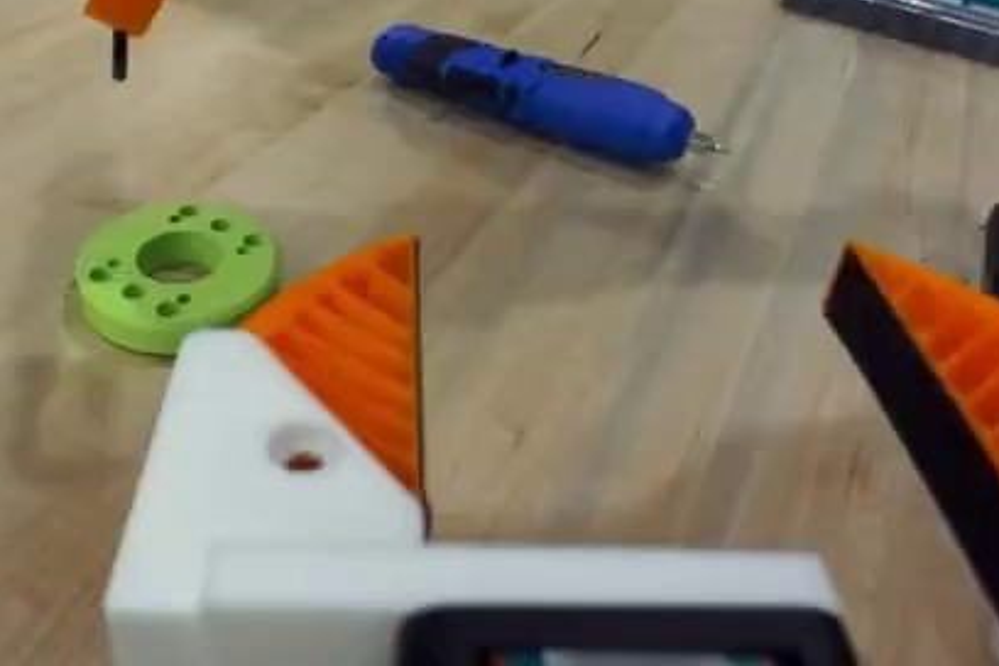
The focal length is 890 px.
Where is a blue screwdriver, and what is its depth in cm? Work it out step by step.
Position in the image: (591, 111)
Edge pixels: (376, 47), (723, 151)
Span in pixels = sqrt((723 - 376)^2 + (151 - 47)^2) = 362 px
Physical span: about 22.8 cm
Distance = focal length * physical span / span in pixels = 890 * 22.8 / 362 = 56.1 cm
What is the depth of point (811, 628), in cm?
11.3
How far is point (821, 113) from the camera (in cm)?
61.7
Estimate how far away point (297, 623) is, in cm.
11.1
